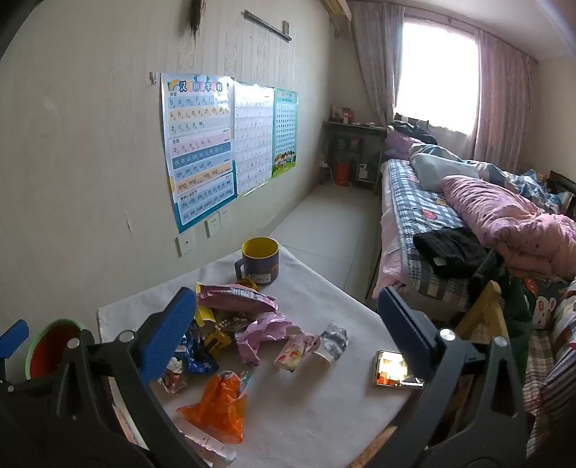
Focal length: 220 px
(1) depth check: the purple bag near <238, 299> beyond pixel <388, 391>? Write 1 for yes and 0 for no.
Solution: 1
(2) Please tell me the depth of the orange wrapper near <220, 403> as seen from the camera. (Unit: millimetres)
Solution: 223 millimetres
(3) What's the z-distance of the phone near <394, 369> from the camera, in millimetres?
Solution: 293 millimetres
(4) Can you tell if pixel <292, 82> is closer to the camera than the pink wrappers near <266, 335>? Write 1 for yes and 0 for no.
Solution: 0
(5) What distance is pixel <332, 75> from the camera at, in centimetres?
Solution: 206 centimetres
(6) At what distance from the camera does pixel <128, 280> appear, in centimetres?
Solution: 57 centimetres
